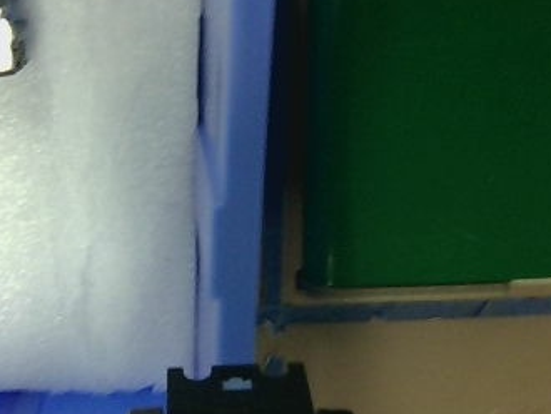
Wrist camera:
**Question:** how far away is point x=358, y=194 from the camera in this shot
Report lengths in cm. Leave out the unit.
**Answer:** 29.6

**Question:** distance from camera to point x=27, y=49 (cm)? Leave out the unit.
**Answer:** 30.4

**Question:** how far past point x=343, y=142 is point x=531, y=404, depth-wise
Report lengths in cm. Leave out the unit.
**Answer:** 13.0

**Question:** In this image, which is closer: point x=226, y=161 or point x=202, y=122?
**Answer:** point x=226, y=161

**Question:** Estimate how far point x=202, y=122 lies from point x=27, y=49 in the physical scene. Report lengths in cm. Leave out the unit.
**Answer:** 7.8

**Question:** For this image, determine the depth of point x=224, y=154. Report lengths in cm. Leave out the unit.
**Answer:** 21.7

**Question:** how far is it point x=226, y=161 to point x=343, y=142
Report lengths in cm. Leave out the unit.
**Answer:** 8.3

